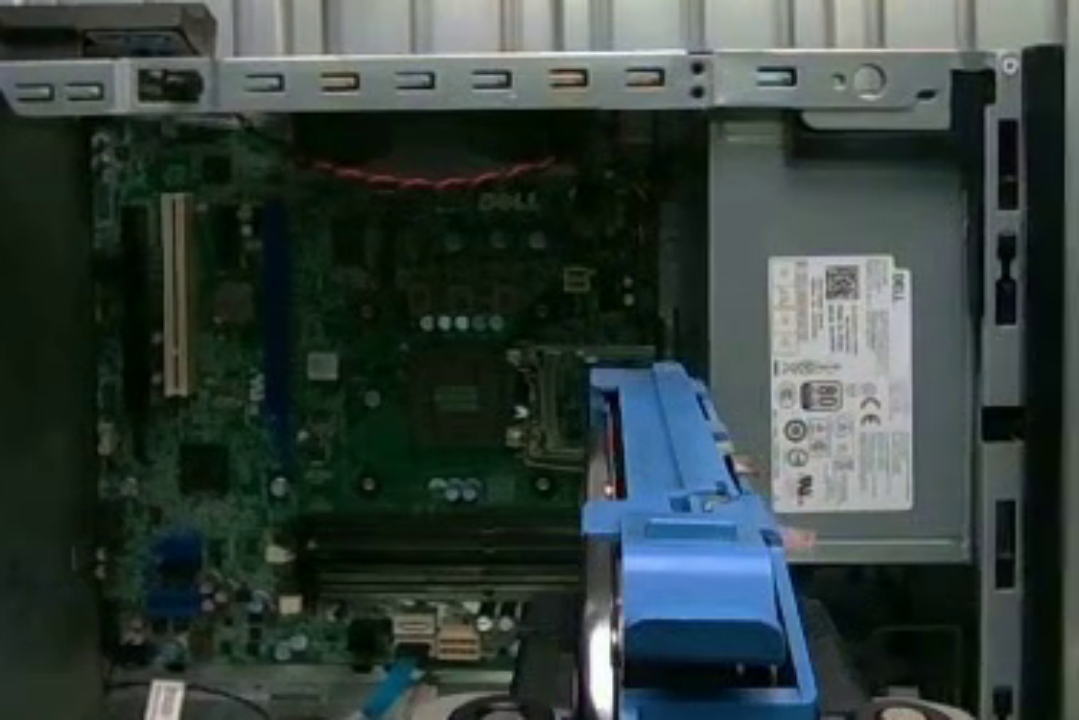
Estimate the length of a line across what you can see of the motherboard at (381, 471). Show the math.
Real size ≈ 22.7 cm
Endpoints: (381, 136), (381, 663)
Size in pixels = 663 − 136 = 527 px
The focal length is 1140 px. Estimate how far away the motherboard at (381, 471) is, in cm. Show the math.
Depth = focal length × real size ÷ size in pixels = 1140 × 22.7 ÷ 527 = 49.1 cm
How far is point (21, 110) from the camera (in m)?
0.33
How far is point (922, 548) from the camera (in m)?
0.34
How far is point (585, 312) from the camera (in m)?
0.48
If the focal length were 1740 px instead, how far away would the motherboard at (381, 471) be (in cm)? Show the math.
Depth = focal length × real size ÷ size in pixels = 1740 × 22.7 ÷ 527 = 74.9 cm
